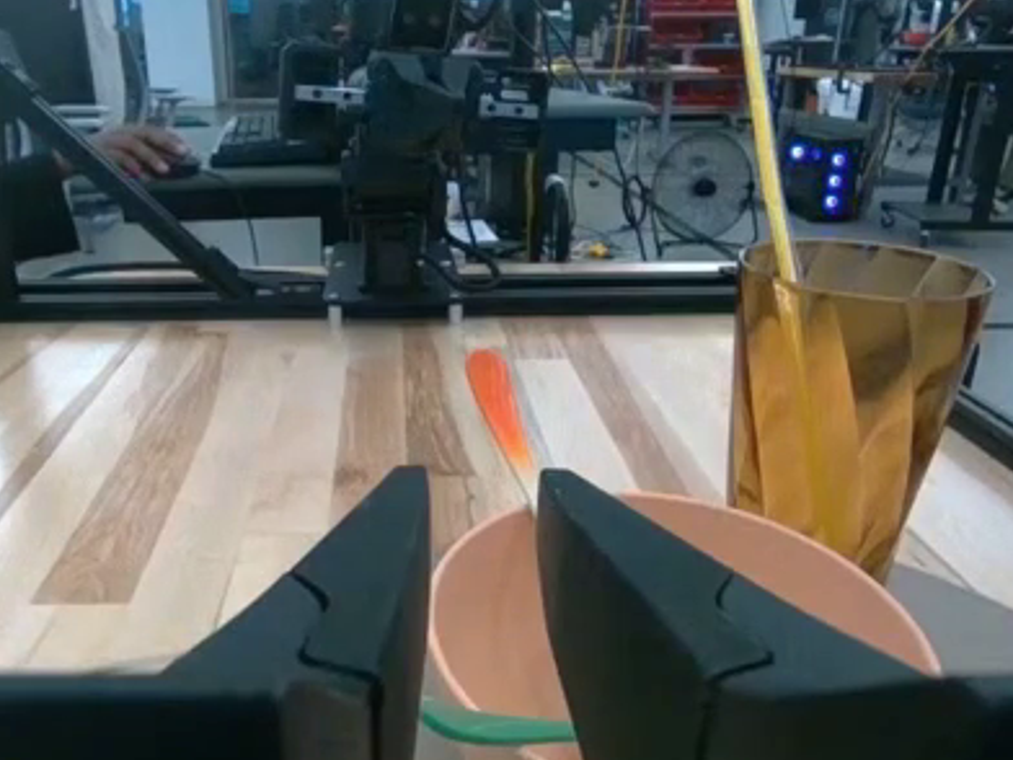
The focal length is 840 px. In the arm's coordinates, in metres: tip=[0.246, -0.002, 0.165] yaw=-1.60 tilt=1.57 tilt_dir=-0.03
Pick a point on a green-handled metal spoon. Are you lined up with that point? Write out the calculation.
Green-handled metal spoon: pixel (469, 727)
Where the gripper would land if lowered vertically: below the picture
Offset right in the picture ~ 0.007 m
Offset up in the picture ~ 0.074 m
Picture right, in the arm's axes = (cos(yaw), sin(yaw)) = (cos(-1.60), sin(-1.60)) = (-0.029, -1.000)
Picture up, in the arm's axes = (-sin(yaw), cos(yaw)) = (1.000, -0.029)
Move = offset right * picture right + offset up * picture up = 0.007 * (-0.029, -1.000) + 0.074 * (1.000, -0.029) = (0.074, -0.009) m
New position = tip + move = (0.246, -0.002) + (0.074, -0.009) = (0.320, -0.011) m
Length of the move = sqrt(0.074**2 + (-0.009)**2) = 0.075 m
Lined up (within 0.02 m)? 0.075 >= 0.02, so no
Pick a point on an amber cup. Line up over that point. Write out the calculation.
Amber cup: pixel (887, 303)
Where the gripper would land if lowered vertically: below the picture
Offset right in the picture ~ 0.153 m
Offset up in the picture ~ 0.178 m
Picture right, in the arm's axes = (cos(yaw), sin(yaw)) = (cos(-1.60), sin(-1.60)) = (-0.029, -1.000)
Picture up, in the arm's axes = (-sin(yaw), cos(yaw)) = (1.000, -0.029)
Move = offset right * picture right + offset up * picture up = 0.153 * (-0.029, -1.000) + 0.178 * (1.000, -0.029) = (0.174, -0.158) m
New position = tip + move = (0.246, -0.002) + (0.174, -0.158) = (0.420, -0.160) m
Length of the move = sqrt(0.174**2 + (-0.158)**2) = 0.235 m
Already lined up (within 0.02 m)? 0.235 >= 0.02, so no
